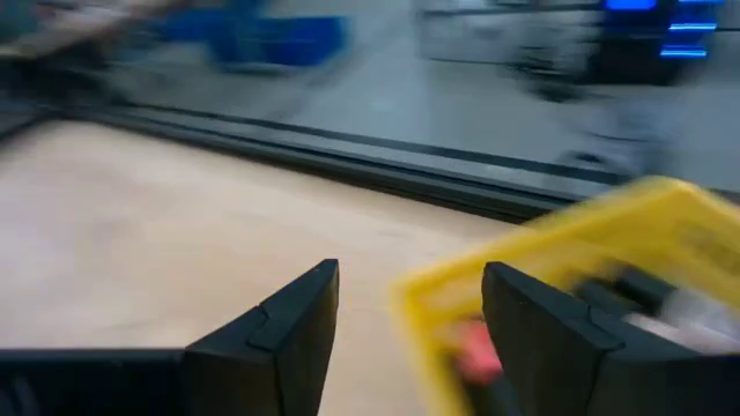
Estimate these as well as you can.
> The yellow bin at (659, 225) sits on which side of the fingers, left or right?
right
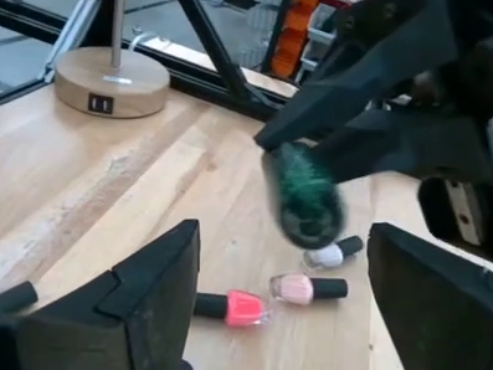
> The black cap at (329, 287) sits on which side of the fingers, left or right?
right
